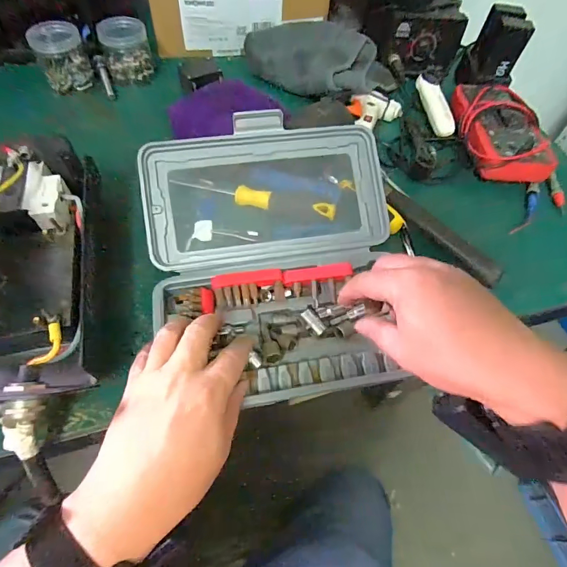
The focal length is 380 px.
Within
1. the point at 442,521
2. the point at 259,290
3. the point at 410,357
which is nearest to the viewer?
the point at 410,357

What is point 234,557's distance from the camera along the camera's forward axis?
1.573ft

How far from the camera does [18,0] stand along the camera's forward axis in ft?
1.656

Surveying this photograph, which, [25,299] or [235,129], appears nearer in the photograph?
[25,299]

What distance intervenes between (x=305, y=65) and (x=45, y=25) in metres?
0.354

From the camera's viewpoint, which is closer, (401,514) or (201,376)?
(201,376)

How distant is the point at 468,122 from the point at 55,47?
0.553 meters

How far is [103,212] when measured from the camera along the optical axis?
376 mm

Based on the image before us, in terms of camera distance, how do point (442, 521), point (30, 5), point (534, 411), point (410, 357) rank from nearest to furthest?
point (534, 411) → point (410, 357) → point (30, 5) → point (442, 521)

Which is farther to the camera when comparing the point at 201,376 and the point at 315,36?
the point at 315,36

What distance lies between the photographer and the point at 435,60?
0.580 m

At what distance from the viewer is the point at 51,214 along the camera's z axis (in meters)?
0.324

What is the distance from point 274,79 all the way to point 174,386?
47.8cm

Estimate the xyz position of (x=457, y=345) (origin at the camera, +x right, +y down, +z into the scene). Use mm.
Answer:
(97, 34, 208)

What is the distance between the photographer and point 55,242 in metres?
0.326

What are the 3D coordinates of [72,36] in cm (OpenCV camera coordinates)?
(-27.9, -32.8, 49.8)

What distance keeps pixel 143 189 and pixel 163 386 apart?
0.202m

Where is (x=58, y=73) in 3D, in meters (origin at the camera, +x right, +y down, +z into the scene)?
(-0.304, -0.284, 0.507)

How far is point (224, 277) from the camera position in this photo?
0.345 m

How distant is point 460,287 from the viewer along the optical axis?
22.0 cm

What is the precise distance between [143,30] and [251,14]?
0.159 metres

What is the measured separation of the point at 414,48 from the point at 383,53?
45 mm

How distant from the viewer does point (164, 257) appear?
0.360 meters
